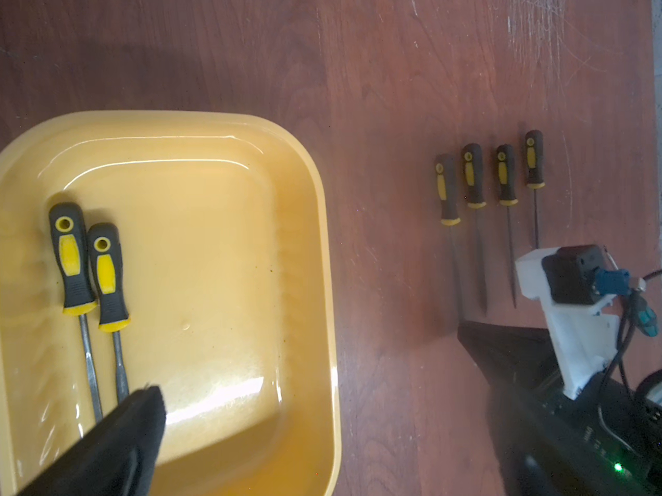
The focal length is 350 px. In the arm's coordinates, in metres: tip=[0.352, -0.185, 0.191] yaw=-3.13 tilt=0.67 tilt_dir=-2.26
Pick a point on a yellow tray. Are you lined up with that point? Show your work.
Yellow tray: at (206, 186)
Where the gripper would land, going straight down: (217, 278)
Error right in the picture: about -0.008 m
Error up in the picture: about 0.061 m
Picture right, in the arm's axes = (cos(yaw), sin(yaw)) = (cos(-3.13), sin(-3.13)) = (-1.000, -0.012)
Picture up, in the arm's axes = (-sin(yaw), cos(yaw)) = (0.012, -1.000)
Move = error right * picture right + error up * picture up = -0.008 * (-1.000, -0.012) + 0.061 * (0.012, -1.000) = (0.009, -0.061) m
Goal = tip + move = (0.352, -0.185) + (0.009, -0.061) = (0.361, -0.246) m
Distance to move = sqrt(0.009^2 + (-0.061)^2) = 0.062 m
Lined up (within 0.02 m)? 0.062 >= 0.02, so no
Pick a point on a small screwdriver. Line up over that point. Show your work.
Small screwdriver: at (67, 227)
Where the gripper would land, going straight down: (217, 278)
Error right in the picture: about -0.087 m
Error up in the picture: about 0.037 m
Picture right, in the arm's axes = (cos(yaw), sin(yaw)) = (cos(-3.13), sin(-3.13)) = (-1.000, -0.012)
Picture up, in the arm's axes = (-sin(yaw), cos(yaw)) = (0.012, -1.000)
Move = error right * picture right + error up * picture up = -0.087 * (-1.000, -0.012) + 0.037 * (0.012, -1.000) = (0.087, -0.036) m
Goal = tip + move = (0.352, -0.185) + (0.087, -0.036) = (0.439, -0.221) m
Distance to move = sqrt(0.087^2 + (-0.036)^2) = 0.094 m
Already lined up (within 0.02 m)? 0.094 >= 0.02, so no
